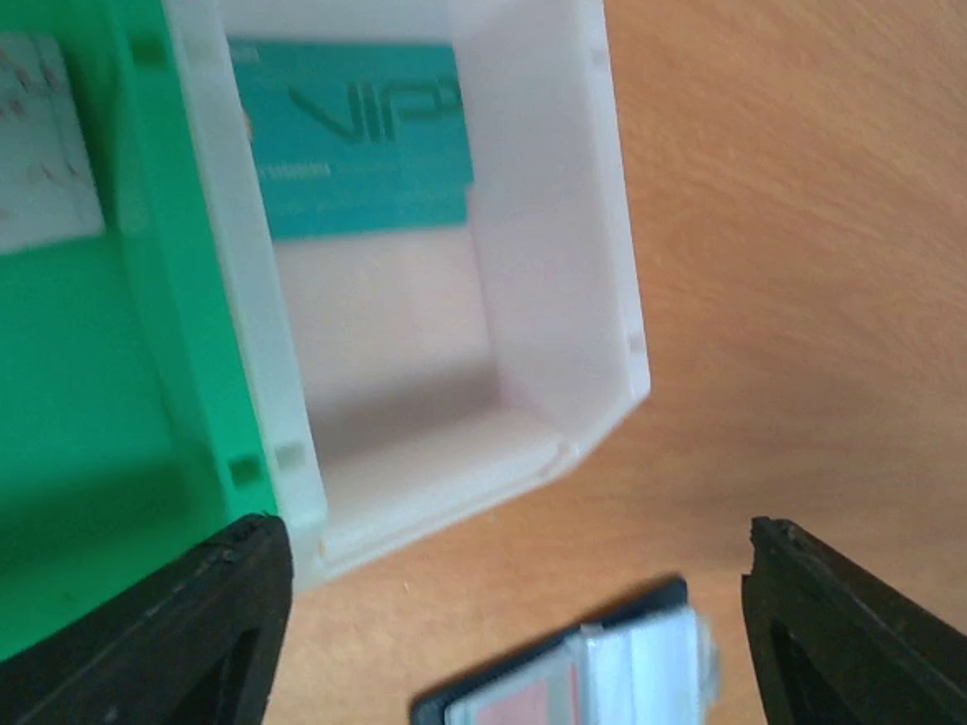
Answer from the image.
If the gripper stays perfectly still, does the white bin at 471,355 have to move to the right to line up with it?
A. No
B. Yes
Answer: B
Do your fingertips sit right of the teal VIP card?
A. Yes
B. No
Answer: A
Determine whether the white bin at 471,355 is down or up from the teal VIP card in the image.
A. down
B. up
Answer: A
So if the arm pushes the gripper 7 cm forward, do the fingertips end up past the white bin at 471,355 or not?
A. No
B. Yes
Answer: A
